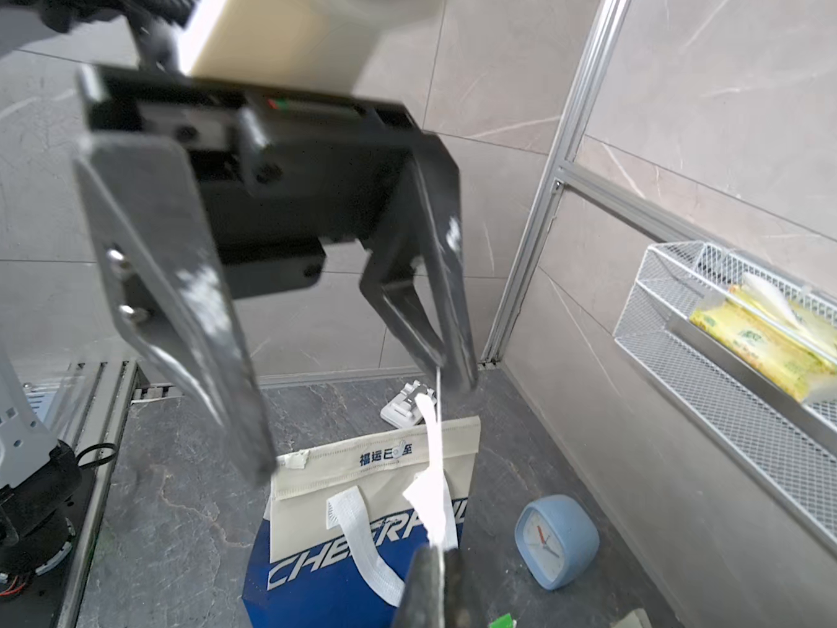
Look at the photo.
[INFO] distance from camera to the small blue clock near [557, 537]: 0.526 m
[INFO] the small blue clock near [557, 537] width estimate: 0.110 m
